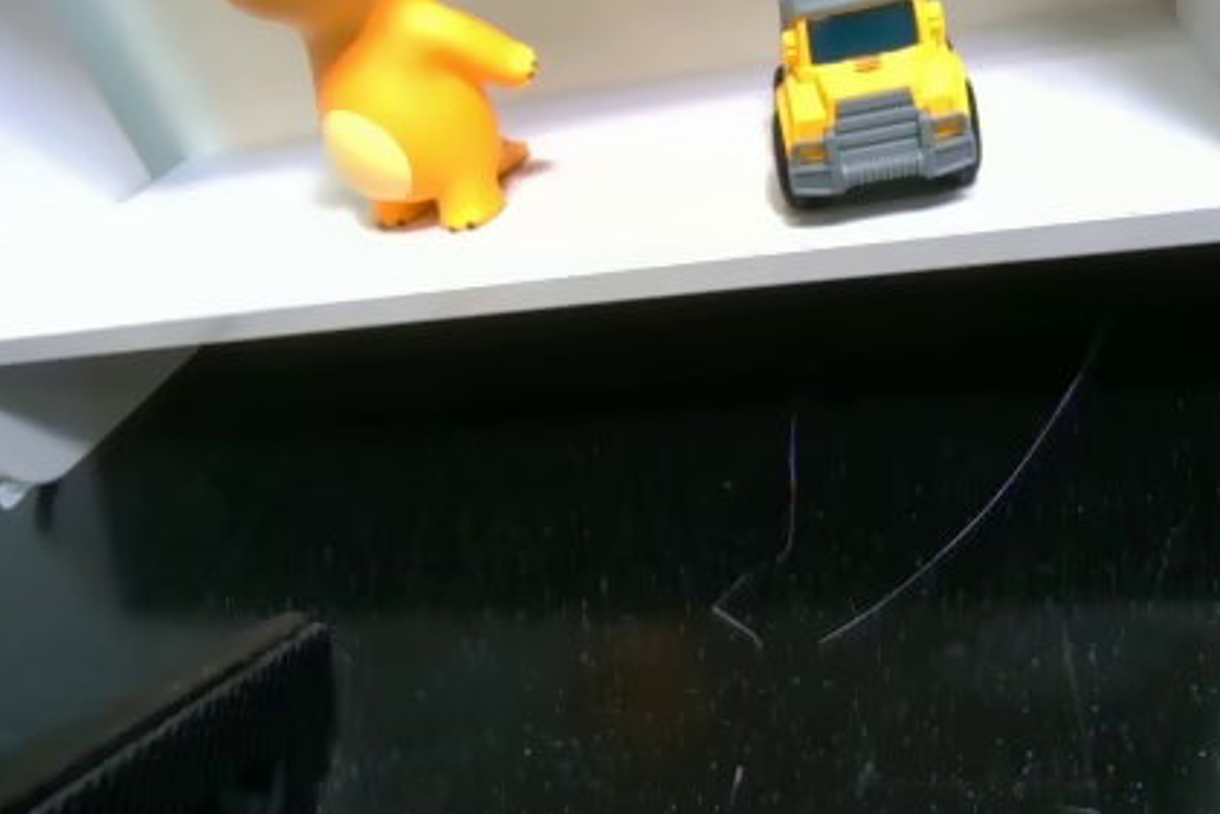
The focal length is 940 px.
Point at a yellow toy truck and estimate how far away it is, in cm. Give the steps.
Location: (870, 76)
Endpoints: (778, 73), (956, 49)
Span in the image = sqrt((956 - 778)**2 + (73 - 49)**2) = 180 px
Real span ~ 5.4 cm
Distance from the camera = focal length * real span / span in the image = 940 * 5.4 / 180 = 28.2 cm
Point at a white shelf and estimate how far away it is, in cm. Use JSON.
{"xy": [699, 270], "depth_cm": 30.5}
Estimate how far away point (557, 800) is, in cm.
25.7
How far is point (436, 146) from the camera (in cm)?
34.1
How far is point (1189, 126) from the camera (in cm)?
30.5
